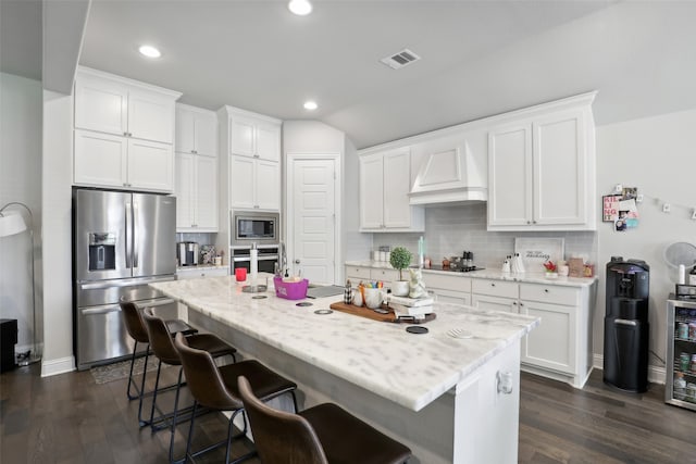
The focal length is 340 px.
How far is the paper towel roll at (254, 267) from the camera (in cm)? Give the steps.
Edges: (254, 243), (253, 285)
Real size ≈ 31.8 cm
Size in pixels = √((254 - 253)² + (285 - 243)²) = 42 px
Distance from the camera = focal length · real size / size in pixels = 340 · 31.8 / 42 = 257.4 cm
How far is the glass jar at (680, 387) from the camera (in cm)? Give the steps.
Edges: (680, 371), (679, 399)
Real size ≈ 21.4 cm
Size in pixels = √((680 - 679)² + (399 - 371)²) = 28 px
Distance from the camera = focal length · real size / size in pixels = 340 · 21.4 / 28 = 259.9 cm
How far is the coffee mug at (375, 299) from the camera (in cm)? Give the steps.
Edges: (373, 288), (373, 309)
Real size ≈ 11.2 cm
Size in pixels = 309 - 288 = 21 px
Distance from the camera = focal length · real size / size in pixels = 340 · 11.2 / 21 = 181.3 cm
